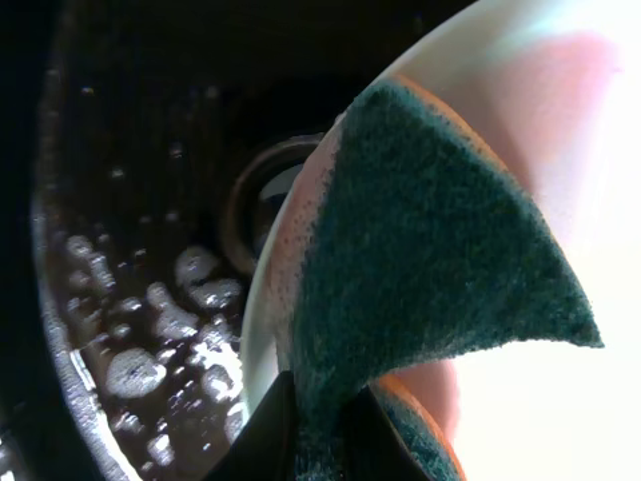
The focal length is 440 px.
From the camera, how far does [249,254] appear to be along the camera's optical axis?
0.344 ft

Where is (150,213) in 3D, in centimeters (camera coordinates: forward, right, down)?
(10.2, -4.0, -0.6)

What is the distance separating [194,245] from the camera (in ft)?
0.34

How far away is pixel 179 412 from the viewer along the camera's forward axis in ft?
0.38

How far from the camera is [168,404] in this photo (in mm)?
114

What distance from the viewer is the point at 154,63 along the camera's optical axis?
0.09 m

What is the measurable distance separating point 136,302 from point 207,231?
26mm

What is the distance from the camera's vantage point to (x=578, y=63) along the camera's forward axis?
0.330ft

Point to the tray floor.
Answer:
[130,336]

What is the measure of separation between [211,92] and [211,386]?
73 mm

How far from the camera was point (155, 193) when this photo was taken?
0.10 m

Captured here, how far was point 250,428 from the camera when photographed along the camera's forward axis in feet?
0.22

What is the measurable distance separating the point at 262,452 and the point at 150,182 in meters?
0.07

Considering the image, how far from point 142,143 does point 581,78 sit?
0.10 meters

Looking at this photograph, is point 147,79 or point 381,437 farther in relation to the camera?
point 147,79

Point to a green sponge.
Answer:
(422, 254)

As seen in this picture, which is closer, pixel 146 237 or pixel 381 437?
pixel 381 437

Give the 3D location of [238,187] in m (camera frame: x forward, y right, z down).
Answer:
(0.101, -0.019, -0.012)
